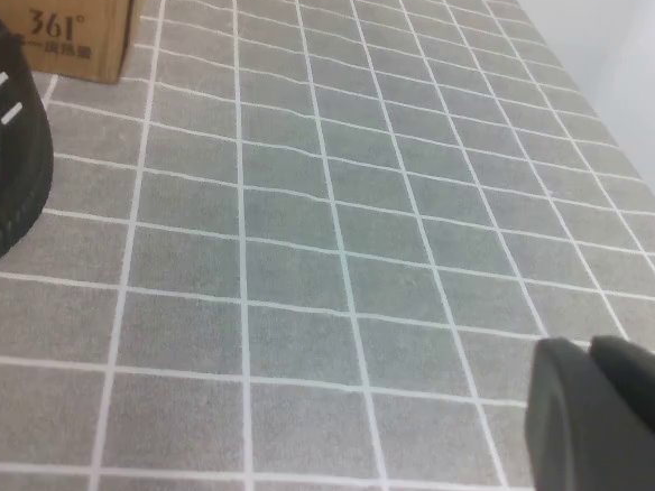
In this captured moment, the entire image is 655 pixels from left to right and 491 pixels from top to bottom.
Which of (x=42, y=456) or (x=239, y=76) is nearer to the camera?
(x=42, y=456)

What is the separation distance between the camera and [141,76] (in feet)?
1.19

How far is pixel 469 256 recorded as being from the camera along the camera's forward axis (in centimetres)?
33.4

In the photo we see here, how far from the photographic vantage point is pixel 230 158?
33.3cm

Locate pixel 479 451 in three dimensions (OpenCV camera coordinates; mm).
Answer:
(56, 76, 249)

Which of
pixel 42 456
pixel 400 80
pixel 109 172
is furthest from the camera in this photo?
pixel 400 80

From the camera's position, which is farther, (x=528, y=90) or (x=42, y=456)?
(x=528, y=90)

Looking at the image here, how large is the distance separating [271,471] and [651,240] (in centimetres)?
28.2

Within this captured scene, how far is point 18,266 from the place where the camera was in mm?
248

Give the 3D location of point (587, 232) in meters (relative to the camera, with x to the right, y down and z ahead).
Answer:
(0.145, -0.007, 0.381)

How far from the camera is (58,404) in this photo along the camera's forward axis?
0.700ft

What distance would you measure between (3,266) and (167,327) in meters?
0.06

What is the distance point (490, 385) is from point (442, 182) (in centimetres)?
13.7

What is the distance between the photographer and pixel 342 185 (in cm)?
34.5

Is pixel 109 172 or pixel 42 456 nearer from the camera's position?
pixel 42 456

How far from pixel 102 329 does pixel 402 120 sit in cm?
23.9

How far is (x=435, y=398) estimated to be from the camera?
0.857ft

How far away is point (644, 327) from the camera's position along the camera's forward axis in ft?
1.10

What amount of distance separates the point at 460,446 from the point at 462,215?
0.14m

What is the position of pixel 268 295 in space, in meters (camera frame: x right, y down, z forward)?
(-0.024, 0.020, 0.274)

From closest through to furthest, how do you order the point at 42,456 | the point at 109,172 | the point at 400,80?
the point at 42,456 → the point at 109,172 → the point at 400,80

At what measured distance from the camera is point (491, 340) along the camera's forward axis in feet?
0.97

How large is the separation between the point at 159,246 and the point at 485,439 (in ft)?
0.49
